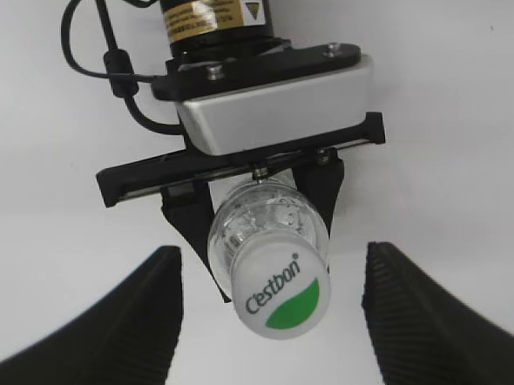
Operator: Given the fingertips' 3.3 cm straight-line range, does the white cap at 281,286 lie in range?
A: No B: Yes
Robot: B
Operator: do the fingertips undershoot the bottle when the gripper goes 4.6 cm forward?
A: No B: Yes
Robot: A
